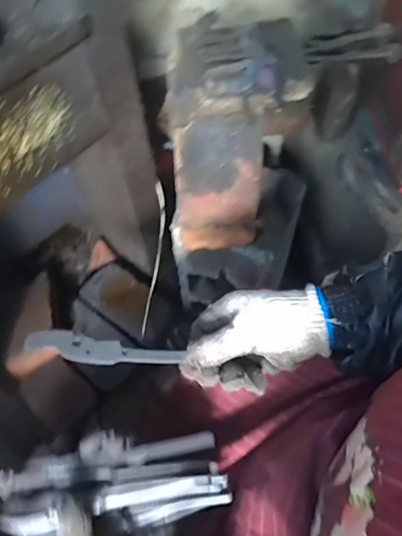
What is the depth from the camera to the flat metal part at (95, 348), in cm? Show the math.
Edge pixels: (27, 336), (181, 363)
Real size across the view ≈ 14.0 cm
Apparent size = √((181 - 27)² + (363 - 336)²) = 156 px
Focal length ≈ 410 px
Distance from the camera = focal length × real size / apparent size = 410 × 14.0 / 156 = 36.8 cm
